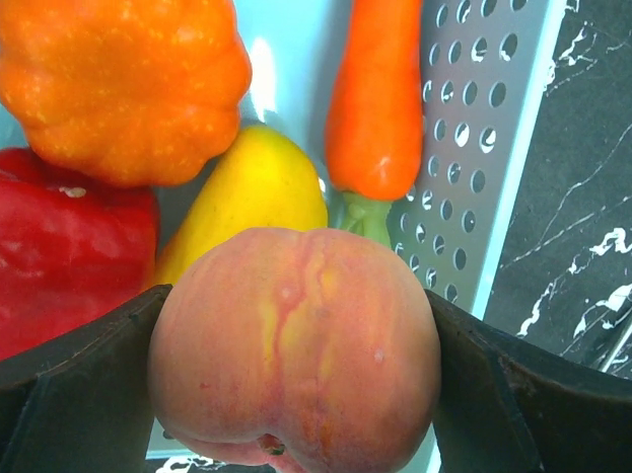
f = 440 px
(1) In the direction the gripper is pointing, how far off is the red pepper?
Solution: I'd say 0.008 m.
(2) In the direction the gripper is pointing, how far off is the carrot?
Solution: I'd say 0.068 m.
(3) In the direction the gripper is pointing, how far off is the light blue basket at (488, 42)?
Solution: I'd say 0.068 m.
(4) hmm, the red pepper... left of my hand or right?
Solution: That's left.
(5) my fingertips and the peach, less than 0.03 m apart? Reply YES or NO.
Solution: NO
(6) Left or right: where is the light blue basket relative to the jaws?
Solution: Should be right.
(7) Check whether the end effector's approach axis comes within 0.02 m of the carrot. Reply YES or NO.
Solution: NO
